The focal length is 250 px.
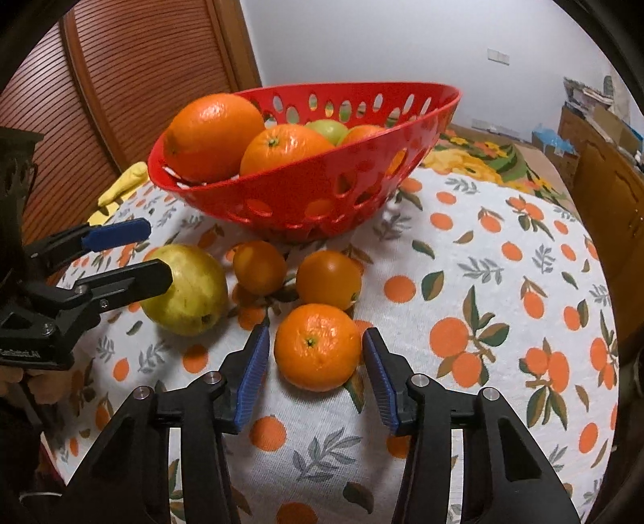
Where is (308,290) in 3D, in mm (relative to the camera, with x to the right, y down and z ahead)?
(-4, 12, 133)

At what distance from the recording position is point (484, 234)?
0.547 ft

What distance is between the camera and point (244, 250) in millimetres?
150

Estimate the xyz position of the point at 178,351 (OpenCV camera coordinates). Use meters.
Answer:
(-0.097, 0.059, 0.148)

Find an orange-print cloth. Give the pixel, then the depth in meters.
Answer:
(503, 282), 0.137 meters

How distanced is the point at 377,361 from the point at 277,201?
0.264 feet

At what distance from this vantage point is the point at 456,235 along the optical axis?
17.1 cm

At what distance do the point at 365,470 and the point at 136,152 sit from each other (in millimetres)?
1017

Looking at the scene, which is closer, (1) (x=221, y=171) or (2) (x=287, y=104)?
(1) (x=221, y=171)

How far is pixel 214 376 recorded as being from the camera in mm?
75

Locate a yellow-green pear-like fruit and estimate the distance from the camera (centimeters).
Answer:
[187, 290], 12.1 centimeters

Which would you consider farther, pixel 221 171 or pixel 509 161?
pixel 509 161

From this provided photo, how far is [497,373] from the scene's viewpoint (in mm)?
103

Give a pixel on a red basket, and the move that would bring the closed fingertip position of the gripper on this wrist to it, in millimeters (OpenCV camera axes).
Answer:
(322, 190), offset (2, -71, -23)

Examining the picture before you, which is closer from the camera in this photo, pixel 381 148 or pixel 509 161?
pixel 381 148

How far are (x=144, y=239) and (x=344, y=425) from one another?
0.19 m

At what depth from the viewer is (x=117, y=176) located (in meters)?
0.64

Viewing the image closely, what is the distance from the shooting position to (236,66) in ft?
2.93

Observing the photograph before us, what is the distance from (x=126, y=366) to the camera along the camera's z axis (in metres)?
0.14

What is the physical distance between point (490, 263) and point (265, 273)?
158 mm
